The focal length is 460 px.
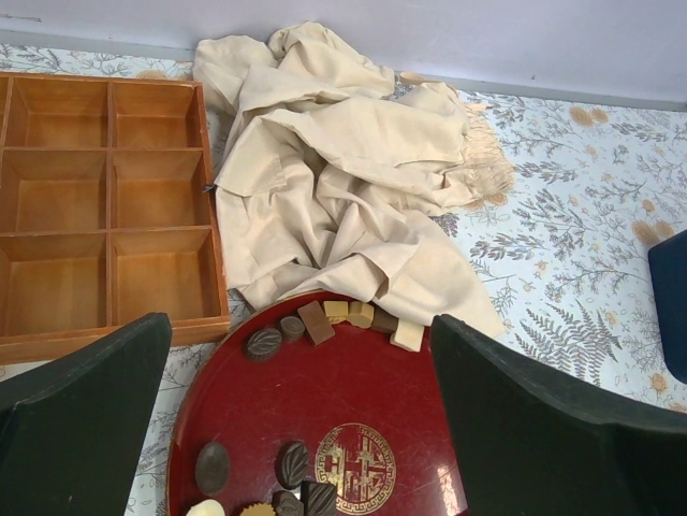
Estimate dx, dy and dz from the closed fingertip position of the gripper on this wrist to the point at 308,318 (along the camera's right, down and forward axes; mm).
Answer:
(-18, 33, 259)

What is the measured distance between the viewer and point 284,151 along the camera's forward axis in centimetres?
43.3

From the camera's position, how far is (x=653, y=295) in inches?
23.16

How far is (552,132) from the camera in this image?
0.678 m

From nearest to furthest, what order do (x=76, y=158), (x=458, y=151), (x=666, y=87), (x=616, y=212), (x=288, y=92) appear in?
(x=76, y=158), (x=288, y=92), (x=458, y=151), (x=616, y=212), (x=666, y=87)

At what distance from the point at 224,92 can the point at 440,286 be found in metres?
0.292

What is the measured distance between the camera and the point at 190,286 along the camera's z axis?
1.316 ft

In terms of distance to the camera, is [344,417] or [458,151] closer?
[344,417]

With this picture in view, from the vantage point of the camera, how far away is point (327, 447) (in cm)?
37.7

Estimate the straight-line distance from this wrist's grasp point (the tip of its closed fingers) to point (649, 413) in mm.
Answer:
96

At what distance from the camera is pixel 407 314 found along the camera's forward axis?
42.0 cm

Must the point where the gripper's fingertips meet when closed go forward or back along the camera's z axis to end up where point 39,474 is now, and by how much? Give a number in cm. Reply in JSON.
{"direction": "back", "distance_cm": 7.6}

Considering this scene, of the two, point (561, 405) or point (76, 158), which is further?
point (76, 158)

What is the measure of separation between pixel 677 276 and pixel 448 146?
31.1cm

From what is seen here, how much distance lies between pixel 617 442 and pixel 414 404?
37.3cm

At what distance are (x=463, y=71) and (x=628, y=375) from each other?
1.473 feet

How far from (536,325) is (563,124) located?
343 mm

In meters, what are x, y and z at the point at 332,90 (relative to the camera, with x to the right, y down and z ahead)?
(-0.013, -0.175, 0.487)

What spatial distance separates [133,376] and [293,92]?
0.392 m

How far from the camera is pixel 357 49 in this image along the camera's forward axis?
610 mm

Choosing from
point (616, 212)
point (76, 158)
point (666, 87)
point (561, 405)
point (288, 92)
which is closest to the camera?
point (561, 405)

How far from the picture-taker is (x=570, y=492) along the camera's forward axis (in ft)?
0.246

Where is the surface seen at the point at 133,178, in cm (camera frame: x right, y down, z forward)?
(-20.2, -7.6, 42.8)

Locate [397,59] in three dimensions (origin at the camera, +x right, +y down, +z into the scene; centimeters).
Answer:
(7.2, -27.0, 63.8)

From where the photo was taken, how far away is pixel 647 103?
80.6cm

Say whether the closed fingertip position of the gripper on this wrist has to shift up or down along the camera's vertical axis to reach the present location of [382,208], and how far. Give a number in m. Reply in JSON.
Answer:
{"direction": "up", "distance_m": 0.070}

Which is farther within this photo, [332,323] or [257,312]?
[332,323]
